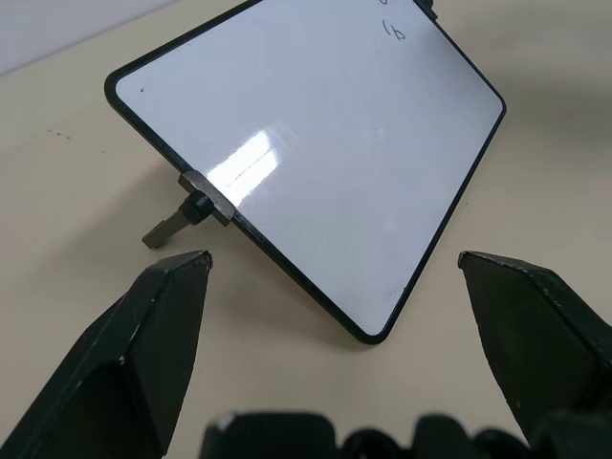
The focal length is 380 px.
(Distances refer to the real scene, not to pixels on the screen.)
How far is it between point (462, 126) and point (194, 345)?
28.7 centimetres

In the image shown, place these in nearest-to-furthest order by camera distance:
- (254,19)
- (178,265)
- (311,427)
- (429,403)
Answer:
(311,427), (178,265), (429,403), (254,19)

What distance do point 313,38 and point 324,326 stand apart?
0.623 feet

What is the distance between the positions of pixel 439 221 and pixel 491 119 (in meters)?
0.135

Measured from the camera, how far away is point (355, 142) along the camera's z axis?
245 mm

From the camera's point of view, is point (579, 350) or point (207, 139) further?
point (207, 139)

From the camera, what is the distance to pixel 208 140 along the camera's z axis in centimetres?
19.5

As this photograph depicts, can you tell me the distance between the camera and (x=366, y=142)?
0.819 ft

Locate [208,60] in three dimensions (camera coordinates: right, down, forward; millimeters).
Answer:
(-54, -95, 208)

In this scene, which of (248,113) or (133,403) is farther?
(248,113)

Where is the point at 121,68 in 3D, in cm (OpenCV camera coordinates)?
(-9.0, -7.9, 18.1)

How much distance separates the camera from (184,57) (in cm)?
20.0

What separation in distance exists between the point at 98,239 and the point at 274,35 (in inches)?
7.47

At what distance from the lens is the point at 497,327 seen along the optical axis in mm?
85

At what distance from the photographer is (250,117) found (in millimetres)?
211

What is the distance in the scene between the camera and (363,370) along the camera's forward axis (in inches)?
7.95

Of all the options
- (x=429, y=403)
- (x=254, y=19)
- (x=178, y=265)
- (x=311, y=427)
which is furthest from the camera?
(x=254, y=19)

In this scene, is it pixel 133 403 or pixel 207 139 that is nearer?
pixel 133 403

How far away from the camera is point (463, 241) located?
0.255 meters

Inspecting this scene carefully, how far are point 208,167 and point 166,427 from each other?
142 millimetres

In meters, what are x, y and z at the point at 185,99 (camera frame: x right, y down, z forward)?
(-0.062, -0.068, 0.195)

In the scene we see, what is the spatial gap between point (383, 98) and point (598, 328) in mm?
237

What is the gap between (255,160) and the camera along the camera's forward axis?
0.206 m
